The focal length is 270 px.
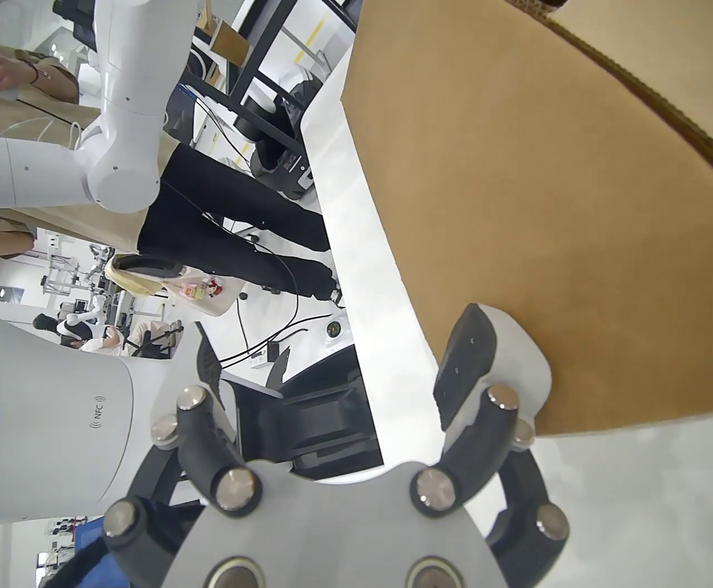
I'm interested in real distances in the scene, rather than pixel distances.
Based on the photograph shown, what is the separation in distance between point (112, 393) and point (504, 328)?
0.422 m

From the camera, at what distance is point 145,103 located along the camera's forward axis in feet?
1.081

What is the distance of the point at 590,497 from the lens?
0.528 feet

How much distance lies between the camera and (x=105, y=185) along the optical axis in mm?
374

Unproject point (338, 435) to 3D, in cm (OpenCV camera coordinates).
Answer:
(-2.3, 31.8, 62.3)

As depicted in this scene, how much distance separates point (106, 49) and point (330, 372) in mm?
692

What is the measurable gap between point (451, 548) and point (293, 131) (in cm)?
137.2

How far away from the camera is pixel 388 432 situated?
0.920ft

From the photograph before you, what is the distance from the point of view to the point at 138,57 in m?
0.280

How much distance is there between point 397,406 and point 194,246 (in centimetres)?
67.7

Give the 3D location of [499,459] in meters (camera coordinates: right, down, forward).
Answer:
(0.036, 0.038, 0.063)

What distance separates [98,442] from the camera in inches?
11.37

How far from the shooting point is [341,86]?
1.548 ft

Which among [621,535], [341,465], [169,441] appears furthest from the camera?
[341,465]

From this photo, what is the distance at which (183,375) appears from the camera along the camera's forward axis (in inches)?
3.52

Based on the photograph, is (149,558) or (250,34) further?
(250,34)

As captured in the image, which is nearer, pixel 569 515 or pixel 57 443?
pixel 569 515

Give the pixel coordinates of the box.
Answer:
(529,194)
